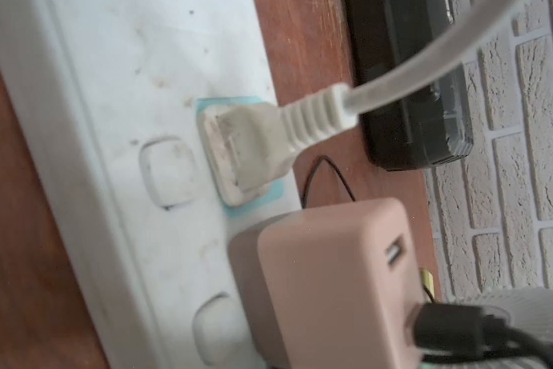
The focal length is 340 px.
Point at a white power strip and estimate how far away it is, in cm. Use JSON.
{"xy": [121, 23], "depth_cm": 7.7}
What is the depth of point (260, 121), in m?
0.09
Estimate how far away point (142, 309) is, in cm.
7.8
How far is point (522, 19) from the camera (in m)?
0.51
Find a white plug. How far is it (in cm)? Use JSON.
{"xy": [254, 136], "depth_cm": 9.5}
